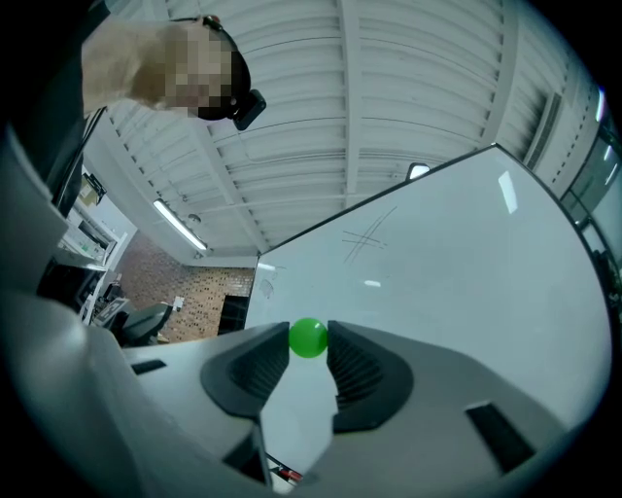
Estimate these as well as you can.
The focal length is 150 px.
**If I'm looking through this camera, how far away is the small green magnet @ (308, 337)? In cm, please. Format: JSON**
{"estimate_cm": 10.1}

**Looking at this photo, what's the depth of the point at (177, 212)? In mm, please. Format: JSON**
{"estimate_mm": 2065}

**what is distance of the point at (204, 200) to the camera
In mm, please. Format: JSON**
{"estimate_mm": 1896}

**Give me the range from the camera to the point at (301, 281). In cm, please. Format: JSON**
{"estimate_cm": 51.3}

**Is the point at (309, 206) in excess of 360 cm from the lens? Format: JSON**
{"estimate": false}

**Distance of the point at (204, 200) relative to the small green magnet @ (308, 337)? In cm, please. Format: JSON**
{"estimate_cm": 252.4}

